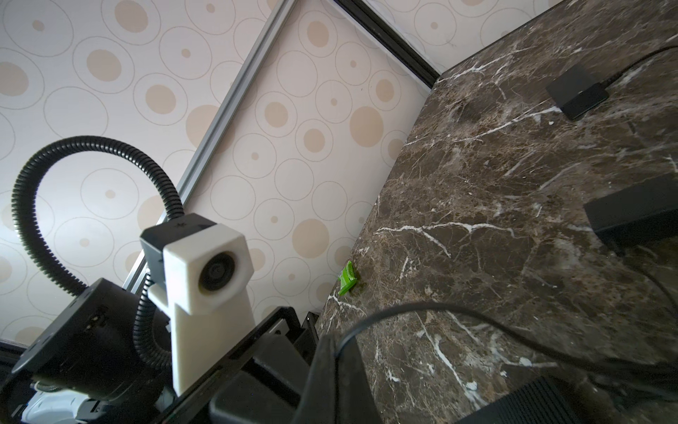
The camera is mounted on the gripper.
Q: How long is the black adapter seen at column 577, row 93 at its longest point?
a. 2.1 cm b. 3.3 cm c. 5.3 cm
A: c.
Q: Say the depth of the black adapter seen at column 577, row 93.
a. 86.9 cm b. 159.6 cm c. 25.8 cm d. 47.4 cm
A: c.
